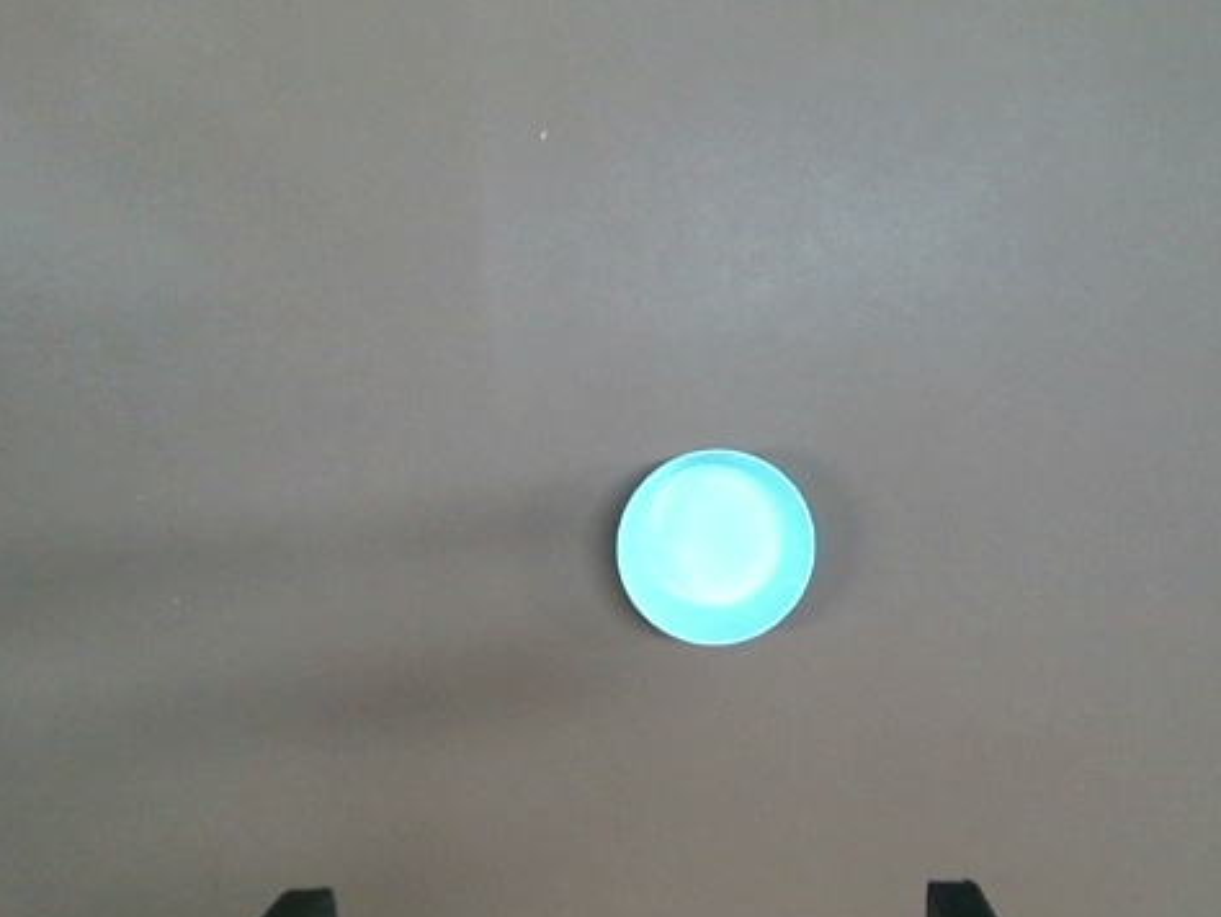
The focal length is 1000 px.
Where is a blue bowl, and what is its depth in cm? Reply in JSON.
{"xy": [714, 547], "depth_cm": 63.8}
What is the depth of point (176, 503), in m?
0.619
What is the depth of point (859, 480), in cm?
64.3
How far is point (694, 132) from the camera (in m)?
0.595
